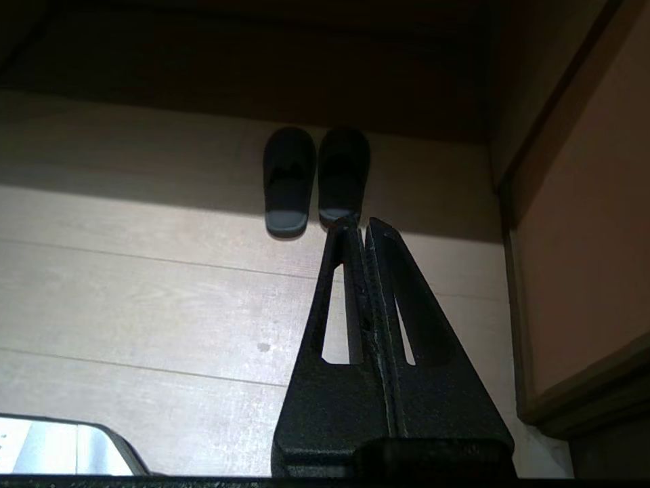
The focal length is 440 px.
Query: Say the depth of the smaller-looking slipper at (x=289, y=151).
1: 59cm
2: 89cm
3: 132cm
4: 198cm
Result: 2
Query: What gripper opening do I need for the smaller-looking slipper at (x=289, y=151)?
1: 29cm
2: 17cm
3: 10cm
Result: 3
